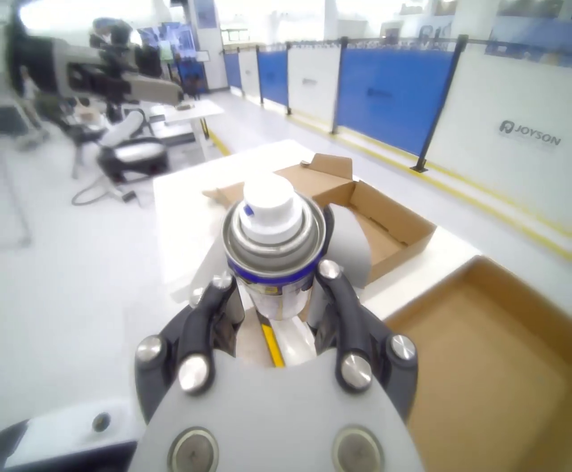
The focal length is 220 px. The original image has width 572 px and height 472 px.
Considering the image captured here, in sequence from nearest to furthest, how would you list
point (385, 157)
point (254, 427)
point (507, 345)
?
point (254, 427), point (507, 345), point (385, 157)

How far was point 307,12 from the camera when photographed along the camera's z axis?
3207mm

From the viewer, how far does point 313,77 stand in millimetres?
3261

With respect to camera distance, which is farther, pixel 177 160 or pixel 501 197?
pixel 177 160

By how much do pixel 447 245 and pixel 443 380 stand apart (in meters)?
0.274

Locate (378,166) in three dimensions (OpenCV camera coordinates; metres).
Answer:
(1.121, -0.704, 2.391)

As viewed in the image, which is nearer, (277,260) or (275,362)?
(277,260)

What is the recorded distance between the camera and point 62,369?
98.5cm

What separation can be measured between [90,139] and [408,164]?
4001mm

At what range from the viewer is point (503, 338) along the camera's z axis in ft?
0.964

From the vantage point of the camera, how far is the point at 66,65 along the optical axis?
18.3 centimetres

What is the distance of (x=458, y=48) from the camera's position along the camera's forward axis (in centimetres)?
158.6

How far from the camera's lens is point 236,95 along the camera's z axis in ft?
18.927

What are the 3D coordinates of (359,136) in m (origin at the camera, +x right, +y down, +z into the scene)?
(1.140, -1.314, 2.996)

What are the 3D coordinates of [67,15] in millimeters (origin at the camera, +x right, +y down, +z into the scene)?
(-3370, -3424, 2920)

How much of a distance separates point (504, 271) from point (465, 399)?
19.7 cm

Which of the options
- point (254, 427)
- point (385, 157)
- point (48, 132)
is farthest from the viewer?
point (48, 132)

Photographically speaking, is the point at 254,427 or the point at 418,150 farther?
the point at 418,150

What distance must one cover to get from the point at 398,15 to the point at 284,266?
3.327 metres

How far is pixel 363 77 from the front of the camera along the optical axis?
2.504 meters

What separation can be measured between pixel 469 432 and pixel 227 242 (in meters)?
0.372

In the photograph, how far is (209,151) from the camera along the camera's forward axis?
10.113ft

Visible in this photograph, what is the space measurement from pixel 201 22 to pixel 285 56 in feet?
9.011
